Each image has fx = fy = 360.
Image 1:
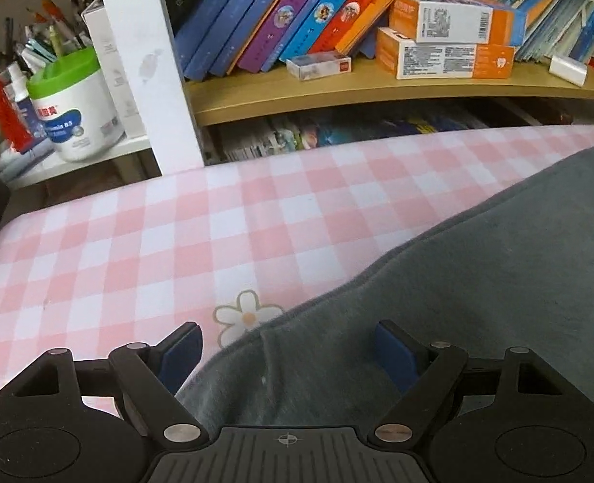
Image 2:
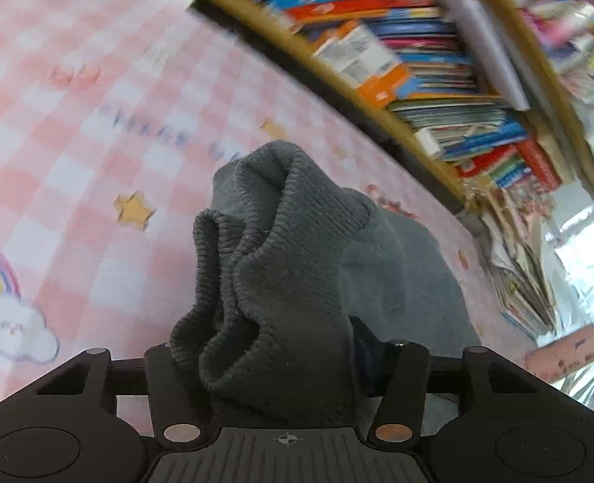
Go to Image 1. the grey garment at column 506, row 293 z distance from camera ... 17.7 centimetres
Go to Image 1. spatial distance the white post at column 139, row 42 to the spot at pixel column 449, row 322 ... 26.0 centimetres
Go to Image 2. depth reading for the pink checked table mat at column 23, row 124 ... 17.2 centimetres
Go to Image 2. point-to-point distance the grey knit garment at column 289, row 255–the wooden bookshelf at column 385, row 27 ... 53.5 centimetres
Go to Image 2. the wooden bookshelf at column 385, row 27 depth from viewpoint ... 48.7 centimetres
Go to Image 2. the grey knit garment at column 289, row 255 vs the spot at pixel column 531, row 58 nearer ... the grey knit garment at column 289, row 255
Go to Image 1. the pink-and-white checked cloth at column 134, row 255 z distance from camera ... 23.4 centimetres
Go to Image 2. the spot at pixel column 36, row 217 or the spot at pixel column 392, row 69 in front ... the spot at pixel column 36, row 217
